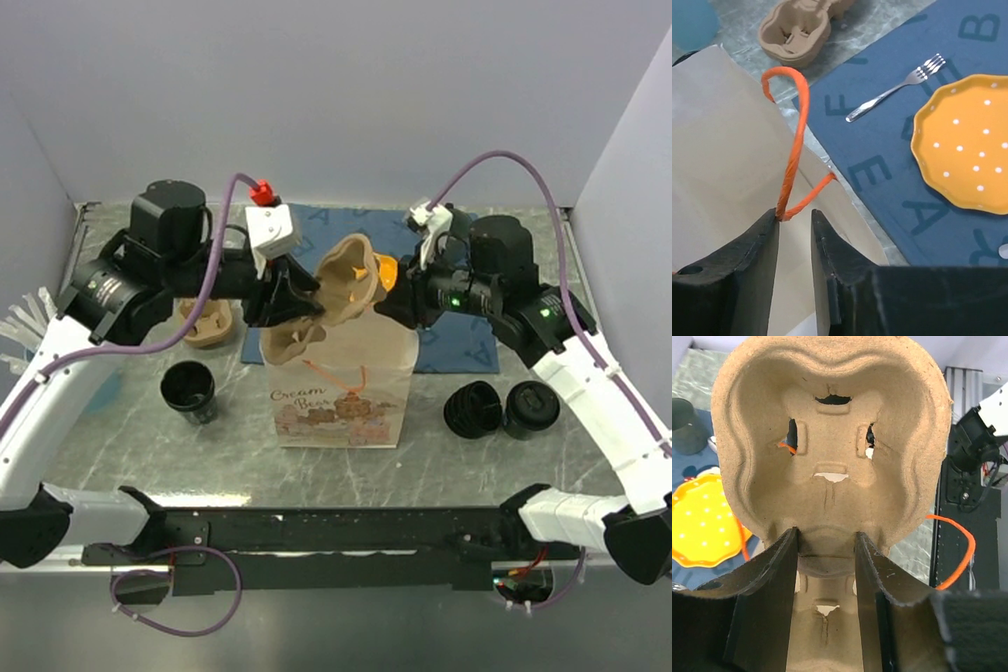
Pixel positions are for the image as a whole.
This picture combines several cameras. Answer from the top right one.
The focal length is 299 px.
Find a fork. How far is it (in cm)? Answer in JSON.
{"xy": [912, 79], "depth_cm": 45.8}
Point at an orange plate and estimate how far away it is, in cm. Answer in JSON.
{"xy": [984, 144], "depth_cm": 40.5}
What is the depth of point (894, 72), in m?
0.47
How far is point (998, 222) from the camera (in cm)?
38.4
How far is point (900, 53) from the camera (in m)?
0.47
